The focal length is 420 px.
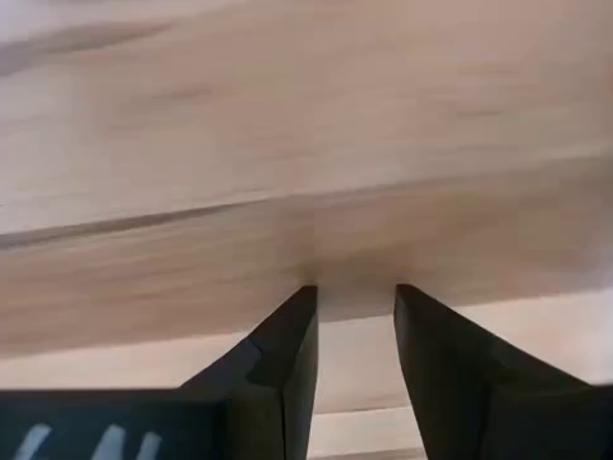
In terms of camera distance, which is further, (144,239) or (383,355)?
(383,355)

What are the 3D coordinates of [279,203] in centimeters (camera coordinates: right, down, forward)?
(-0.6, -0.6, 9.5)

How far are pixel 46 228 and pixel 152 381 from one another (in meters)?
0.061

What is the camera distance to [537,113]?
8.2 centimetres

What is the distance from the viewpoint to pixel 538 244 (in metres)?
0.102

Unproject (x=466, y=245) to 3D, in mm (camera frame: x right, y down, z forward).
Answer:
(40, 4, 102)

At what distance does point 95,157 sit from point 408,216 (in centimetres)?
7.0

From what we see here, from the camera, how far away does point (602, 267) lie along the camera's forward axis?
0.351 ft

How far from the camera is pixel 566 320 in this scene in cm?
11.8

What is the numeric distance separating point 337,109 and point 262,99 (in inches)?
0.59

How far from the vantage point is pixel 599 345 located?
0.411ft

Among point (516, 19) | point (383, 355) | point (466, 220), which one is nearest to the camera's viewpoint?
point (516, 19)

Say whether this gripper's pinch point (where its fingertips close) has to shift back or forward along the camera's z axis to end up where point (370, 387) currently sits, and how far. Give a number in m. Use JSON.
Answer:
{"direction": "forward", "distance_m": 0.029}

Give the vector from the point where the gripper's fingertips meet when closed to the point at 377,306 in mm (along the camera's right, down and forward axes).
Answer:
(5, 2, 6)

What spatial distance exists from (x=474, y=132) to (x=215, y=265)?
68mm

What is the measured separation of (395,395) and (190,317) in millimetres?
75

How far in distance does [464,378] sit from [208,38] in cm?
7.2

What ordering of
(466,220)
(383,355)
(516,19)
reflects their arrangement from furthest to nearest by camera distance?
(383,355) > (466,220) > (516,19)

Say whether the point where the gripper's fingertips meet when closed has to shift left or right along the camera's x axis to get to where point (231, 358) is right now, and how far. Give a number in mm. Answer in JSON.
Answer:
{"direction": "left", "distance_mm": 27}

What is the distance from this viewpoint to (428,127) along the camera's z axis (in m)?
0.084

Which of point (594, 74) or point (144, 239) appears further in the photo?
point (144, 239)

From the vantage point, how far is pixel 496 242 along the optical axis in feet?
0.333

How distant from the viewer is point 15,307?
0.113 meters

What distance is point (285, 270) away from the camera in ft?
0.349

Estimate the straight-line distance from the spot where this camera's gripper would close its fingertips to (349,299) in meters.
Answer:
0.005

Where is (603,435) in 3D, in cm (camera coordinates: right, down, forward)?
(2.7, 1.9, 3.6)

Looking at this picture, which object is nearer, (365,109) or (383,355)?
(365,109)
